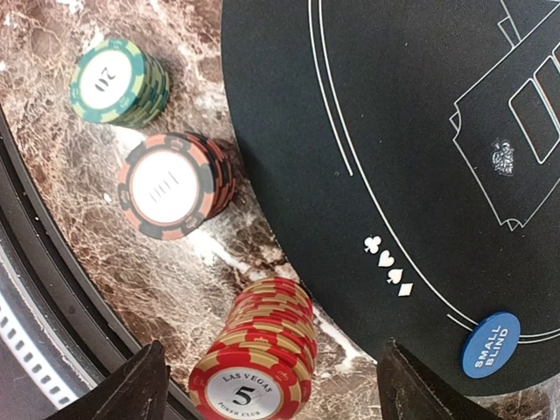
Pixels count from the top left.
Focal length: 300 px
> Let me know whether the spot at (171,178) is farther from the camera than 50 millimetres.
yes
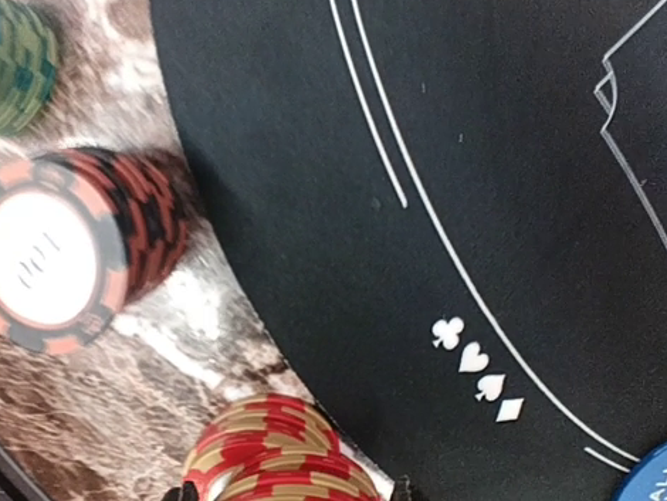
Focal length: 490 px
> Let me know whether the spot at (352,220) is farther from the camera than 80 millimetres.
yes
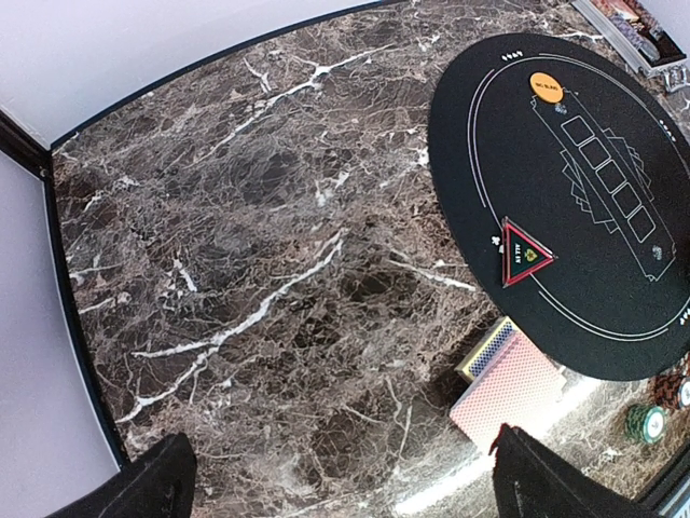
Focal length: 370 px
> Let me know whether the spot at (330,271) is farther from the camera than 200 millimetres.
yes
